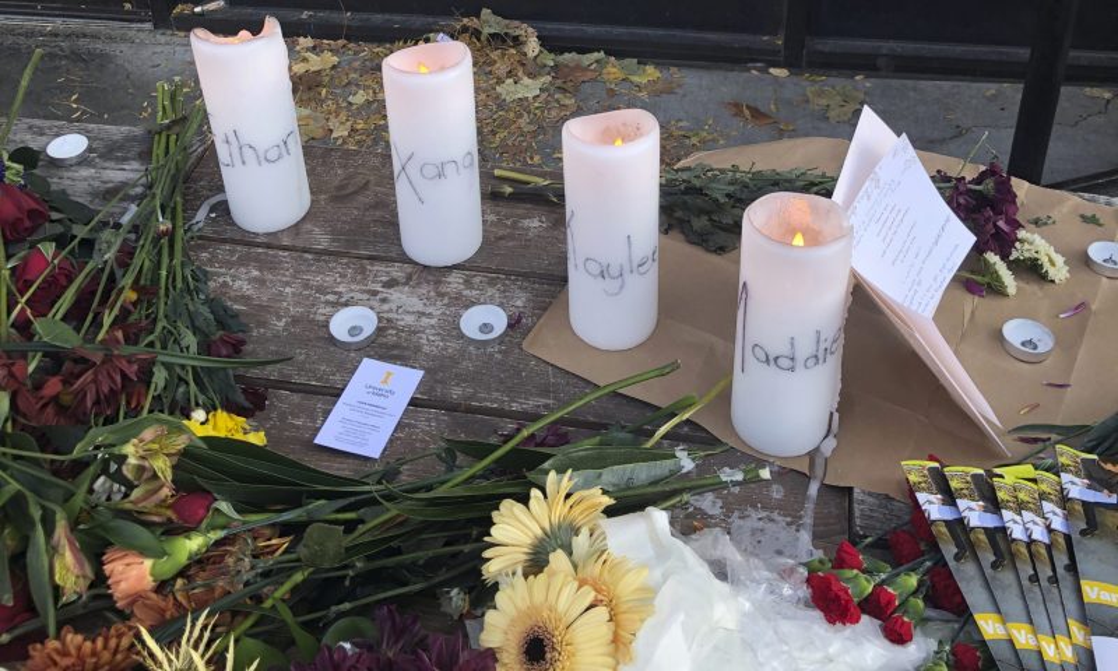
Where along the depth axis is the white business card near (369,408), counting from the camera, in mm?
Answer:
1217 mm
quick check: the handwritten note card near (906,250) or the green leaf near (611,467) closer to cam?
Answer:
The green leaf
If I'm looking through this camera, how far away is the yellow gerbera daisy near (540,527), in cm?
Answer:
92.5 cm
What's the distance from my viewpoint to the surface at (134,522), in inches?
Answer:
38.5 in
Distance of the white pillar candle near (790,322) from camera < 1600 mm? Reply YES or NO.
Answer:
YES
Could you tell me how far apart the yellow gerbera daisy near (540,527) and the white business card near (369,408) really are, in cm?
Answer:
32.6 cm
